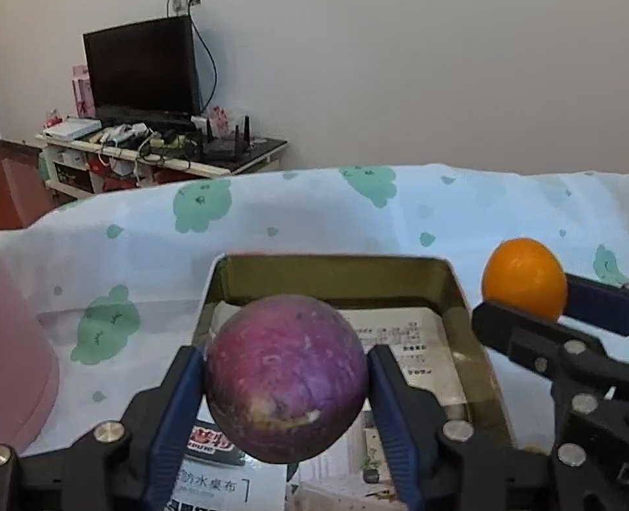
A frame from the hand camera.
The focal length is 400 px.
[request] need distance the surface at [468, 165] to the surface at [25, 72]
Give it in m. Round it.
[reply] 3.14 m
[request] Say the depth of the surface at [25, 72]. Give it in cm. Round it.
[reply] 226 cm
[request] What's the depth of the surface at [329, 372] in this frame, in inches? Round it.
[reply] 4 in
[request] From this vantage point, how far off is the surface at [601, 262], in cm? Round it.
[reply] 32 cm
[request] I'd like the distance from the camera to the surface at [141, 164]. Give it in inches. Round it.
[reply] 59 in
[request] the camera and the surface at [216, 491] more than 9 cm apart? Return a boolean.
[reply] true
